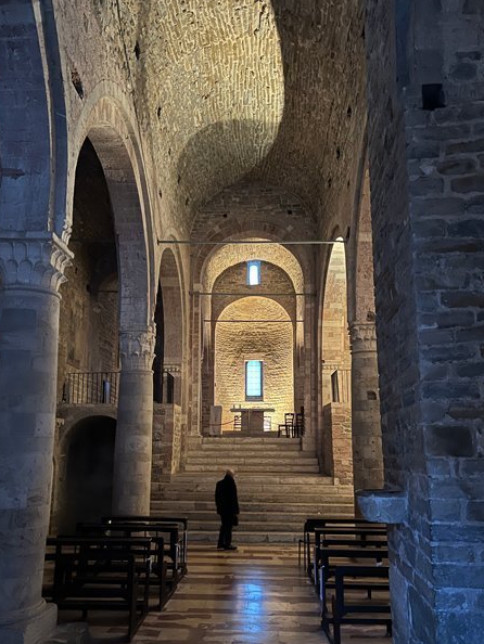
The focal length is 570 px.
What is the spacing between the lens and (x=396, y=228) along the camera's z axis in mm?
4593

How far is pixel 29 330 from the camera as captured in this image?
5539 millimetres

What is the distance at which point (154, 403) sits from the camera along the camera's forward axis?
14.8 metres

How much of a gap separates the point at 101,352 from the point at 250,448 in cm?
552

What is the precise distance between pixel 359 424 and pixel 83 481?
8.09 meters

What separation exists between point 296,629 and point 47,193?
17.3 feet

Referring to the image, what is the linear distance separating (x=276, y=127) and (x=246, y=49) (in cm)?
301

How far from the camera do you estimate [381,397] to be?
17.6ft

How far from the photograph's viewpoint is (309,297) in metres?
17.6

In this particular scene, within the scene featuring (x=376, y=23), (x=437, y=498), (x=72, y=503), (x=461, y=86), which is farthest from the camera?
(x=72, y=503)

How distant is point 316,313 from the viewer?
1721cm

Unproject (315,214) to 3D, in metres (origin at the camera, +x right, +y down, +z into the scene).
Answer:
(2.18, -3.22, 17.14)

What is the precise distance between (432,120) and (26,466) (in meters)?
4.56

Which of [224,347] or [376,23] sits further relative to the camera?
[224,347]

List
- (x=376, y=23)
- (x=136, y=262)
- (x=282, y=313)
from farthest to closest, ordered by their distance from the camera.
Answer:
1. (x=282, y=313)
2. (x=136, y=262)
3. (x=376, y=23)

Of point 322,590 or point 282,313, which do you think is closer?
point 322,590

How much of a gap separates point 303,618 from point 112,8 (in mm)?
8498

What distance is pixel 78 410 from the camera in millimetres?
13935

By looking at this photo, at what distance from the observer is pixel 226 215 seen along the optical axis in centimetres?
1792

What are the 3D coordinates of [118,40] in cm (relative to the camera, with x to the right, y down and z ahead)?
(-185, -422, 863)

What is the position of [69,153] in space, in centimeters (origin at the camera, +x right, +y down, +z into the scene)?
(-185, -181, 616)

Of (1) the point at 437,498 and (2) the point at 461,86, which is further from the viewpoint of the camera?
(2) the point at 461,86

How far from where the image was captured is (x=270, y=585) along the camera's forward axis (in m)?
8.04
